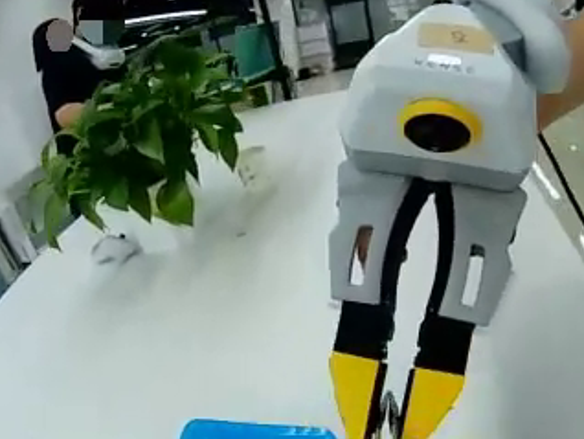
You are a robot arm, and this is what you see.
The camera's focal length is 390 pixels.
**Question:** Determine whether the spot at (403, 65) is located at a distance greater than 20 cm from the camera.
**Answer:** No

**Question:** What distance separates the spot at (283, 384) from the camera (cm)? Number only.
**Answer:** 33.9

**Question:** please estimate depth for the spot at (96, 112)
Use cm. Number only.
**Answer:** 55.1

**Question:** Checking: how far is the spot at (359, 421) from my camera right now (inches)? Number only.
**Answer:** 5.5

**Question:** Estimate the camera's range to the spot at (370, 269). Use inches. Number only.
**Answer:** 6.3

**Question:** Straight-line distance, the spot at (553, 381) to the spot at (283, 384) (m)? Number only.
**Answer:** 0.244

